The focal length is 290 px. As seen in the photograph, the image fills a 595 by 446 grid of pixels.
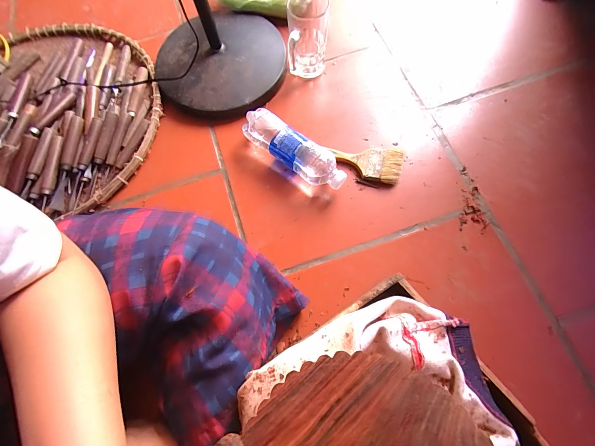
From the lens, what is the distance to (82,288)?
0.785ft

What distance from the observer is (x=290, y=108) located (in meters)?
0.581

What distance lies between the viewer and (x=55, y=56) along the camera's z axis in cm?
65.8

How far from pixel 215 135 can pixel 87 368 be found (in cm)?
46.3

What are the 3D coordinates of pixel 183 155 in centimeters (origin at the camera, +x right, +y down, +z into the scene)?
(-22.7, -13.4, 57.1)

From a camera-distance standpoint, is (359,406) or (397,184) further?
(397,184)

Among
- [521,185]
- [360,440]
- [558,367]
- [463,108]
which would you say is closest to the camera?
[360,440]

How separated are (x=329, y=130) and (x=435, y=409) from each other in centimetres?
49.1

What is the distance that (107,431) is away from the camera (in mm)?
183

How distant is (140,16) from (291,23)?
42.3 cm

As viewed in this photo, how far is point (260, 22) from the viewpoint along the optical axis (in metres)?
0.638

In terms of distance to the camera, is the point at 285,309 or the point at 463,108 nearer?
the point at 285,309

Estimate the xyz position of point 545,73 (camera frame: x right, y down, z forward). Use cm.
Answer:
(51.3, -31.1, 59.2)

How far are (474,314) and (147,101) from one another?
71.1 cm

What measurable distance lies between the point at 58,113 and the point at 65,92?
0.197ft

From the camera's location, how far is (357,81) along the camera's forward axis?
23.63 inches

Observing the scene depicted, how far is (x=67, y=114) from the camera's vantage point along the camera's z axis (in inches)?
22.73

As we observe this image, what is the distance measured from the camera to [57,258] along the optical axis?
0.242m

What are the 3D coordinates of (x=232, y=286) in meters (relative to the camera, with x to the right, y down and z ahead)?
(-0.071, 0.069, 0.312)

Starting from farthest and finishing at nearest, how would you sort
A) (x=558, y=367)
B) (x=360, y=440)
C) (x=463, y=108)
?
(x=463, y=108), (x=558, y=367), (x=360, y=440)

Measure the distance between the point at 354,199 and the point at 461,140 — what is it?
24.2 cm

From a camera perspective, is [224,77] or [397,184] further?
[224,77]

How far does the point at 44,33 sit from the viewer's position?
2.267 ft
